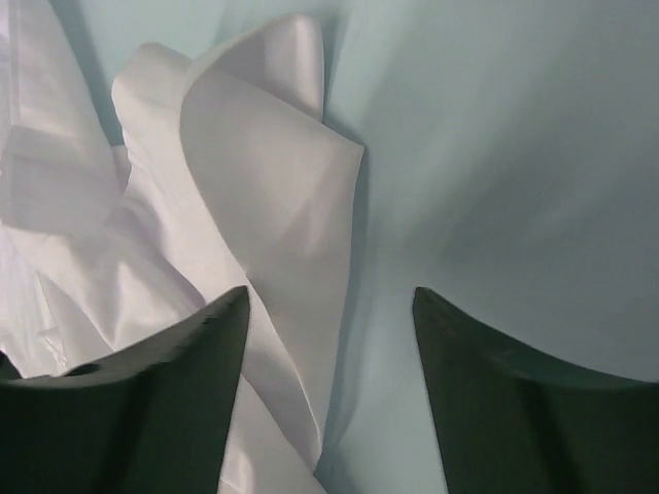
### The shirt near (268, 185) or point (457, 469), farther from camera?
the shirt near (268, 185)

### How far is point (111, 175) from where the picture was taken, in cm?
25.4 cm

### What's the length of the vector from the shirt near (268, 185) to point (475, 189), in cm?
7.7 cm

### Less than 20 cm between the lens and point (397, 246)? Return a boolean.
true

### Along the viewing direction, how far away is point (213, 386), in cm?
10.7 cm

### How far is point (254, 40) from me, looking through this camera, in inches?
6.0 in

